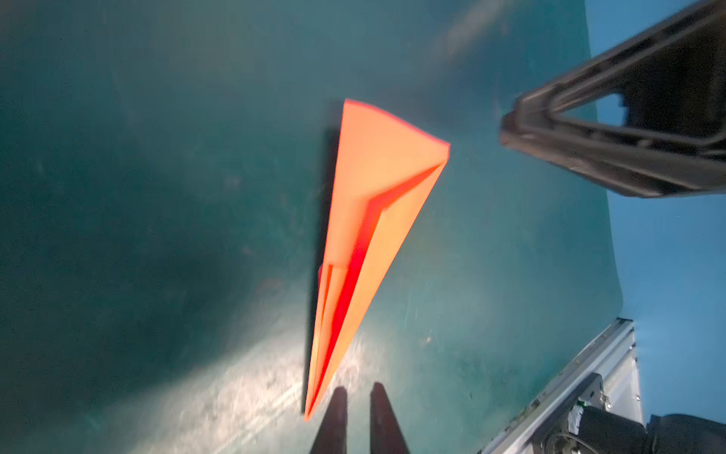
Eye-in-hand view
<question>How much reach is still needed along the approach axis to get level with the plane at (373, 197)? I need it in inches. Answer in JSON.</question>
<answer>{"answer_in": 4.2}</answer>
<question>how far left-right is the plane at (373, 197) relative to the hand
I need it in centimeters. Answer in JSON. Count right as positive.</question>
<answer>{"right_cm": 1.2}</answer>
